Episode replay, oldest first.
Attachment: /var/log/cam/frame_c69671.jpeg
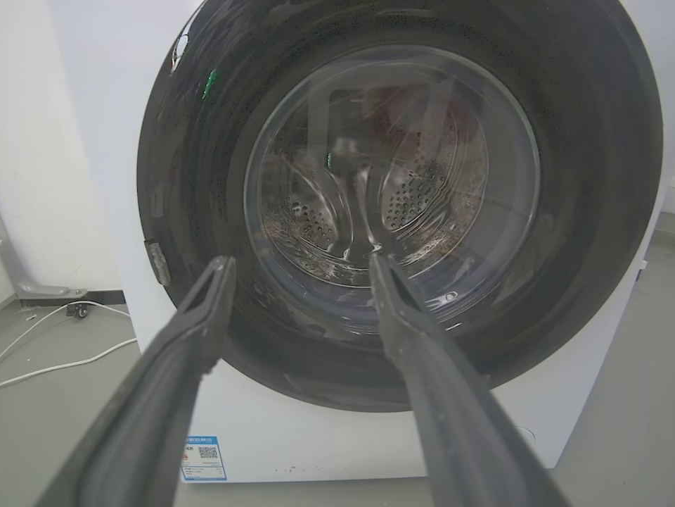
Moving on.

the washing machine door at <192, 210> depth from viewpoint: 13 in
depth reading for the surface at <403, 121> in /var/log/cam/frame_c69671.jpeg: 14 in
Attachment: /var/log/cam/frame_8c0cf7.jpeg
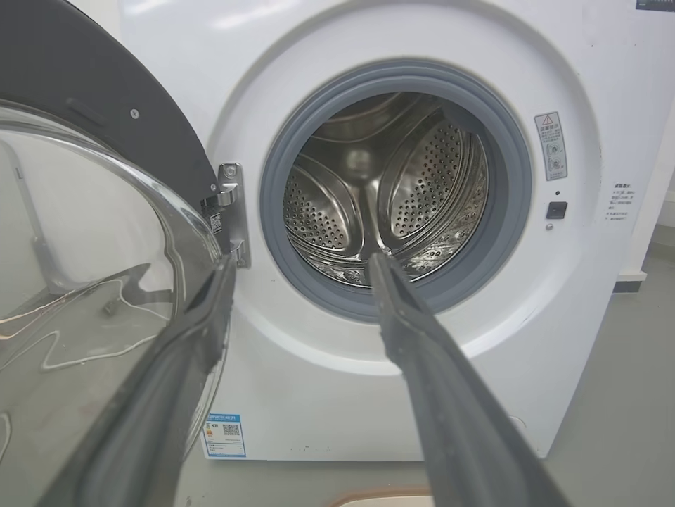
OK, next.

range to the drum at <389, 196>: 33 in
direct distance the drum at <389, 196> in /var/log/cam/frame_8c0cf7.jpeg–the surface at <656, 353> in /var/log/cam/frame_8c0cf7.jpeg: 32 in
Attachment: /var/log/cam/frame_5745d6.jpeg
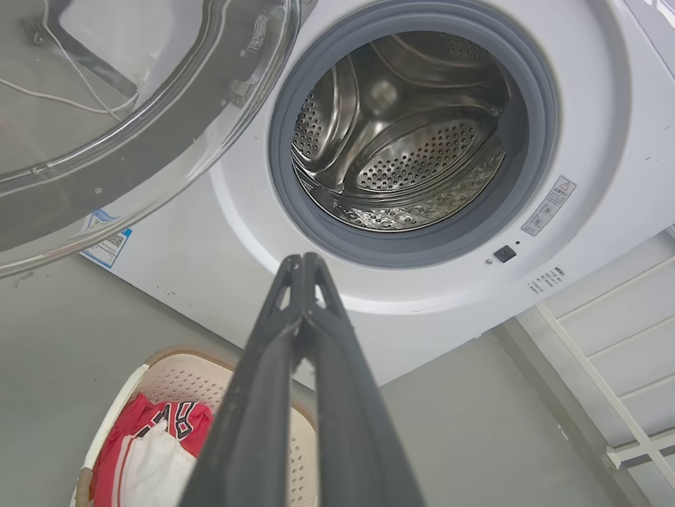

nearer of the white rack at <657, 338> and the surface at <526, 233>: The surface at <526, 233>
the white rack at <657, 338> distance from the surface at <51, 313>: 87 in
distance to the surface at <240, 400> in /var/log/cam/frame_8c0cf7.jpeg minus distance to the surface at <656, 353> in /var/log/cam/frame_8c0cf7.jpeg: -15 in
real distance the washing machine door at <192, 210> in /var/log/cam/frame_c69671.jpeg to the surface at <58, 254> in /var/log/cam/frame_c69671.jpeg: 37 in
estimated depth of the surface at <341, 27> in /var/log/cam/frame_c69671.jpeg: 11 in
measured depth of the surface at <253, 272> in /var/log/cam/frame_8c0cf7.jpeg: 19 in
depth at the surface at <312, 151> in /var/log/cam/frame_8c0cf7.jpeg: 30 in
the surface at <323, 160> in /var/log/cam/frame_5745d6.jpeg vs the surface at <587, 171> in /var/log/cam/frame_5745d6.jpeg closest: The surface at <587, 171> in /var/log/cam/frame_5745d6.jpeg
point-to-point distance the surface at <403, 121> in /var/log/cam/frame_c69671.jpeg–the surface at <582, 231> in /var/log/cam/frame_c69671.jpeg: 8 in
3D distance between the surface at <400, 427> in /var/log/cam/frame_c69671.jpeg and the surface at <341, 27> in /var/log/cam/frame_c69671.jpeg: 20 in
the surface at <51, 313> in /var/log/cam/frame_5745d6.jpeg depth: 19 in
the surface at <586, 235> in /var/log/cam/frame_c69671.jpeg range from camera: 14 in
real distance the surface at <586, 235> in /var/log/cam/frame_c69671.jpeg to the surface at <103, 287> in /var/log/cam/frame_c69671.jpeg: 47 in
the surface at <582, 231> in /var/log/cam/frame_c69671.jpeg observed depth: 14 in
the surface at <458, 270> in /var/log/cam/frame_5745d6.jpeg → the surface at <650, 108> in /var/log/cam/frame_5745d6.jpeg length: 11 in
